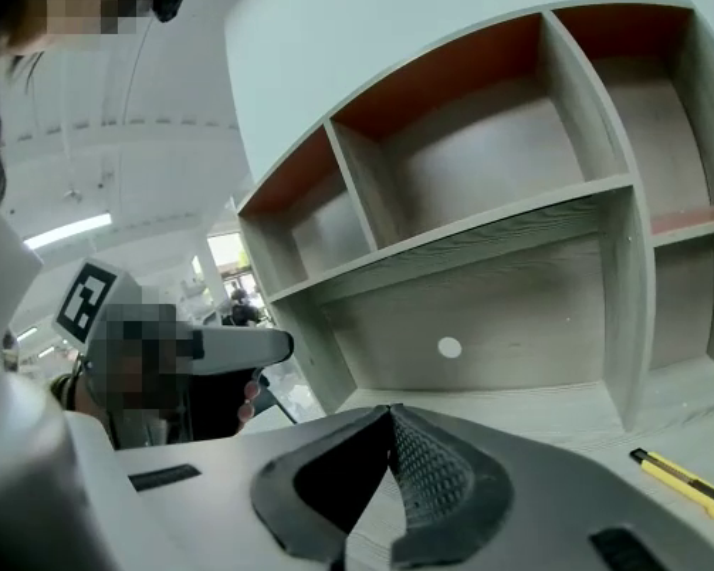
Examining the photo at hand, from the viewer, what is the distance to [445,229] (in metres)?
0.219

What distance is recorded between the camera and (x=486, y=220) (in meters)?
0.190

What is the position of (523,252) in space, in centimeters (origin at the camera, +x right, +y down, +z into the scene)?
(25.6, -5.6, 27.2)

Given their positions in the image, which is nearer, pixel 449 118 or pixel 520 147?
pixel 520 147

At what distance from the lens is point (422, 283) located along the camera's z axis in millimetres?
393

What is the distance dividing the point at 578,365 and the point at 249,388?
1.601 ft

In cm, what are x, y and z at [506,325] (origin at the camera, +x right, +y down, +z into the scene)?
(26.2, 7.1, 31.7)

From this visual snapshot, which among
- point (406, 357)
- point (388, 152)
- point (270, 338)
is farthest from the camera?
point (406, 357)

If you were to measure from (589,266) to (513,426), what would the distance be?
0.290m

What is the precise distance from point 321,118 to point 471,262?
0.318 metres

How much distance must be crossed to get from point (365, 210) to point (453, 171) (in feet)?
0.562

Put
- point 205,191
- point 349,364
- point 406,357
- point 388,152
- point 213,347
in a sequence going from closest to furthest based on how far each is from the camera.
point 213,347, point 388,152, point 406,357, point 349,364, point 205,191

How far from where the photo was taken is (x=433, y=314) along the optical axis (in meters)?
0.398

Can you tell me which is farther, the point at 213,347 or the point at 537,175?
the point at 537,175

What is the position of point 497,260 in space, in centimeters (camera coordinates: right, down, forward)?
(22.6, -4.3, 30.0)

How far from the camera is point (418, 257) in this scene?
1.196 ft

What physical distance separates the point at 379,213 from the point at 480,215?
0.482 feet

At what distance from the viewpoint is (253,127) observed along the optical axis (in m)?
0.550

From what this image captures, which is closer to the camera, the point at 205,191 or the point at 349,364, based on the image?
the point at 349,364

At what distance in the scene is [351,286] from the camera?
480 millimetres

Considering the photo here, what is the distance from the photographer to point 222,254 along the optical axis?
348.9 cm

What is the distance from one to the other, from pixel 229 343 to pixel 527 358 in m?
0.441

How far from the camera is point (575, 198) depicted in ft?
0.437
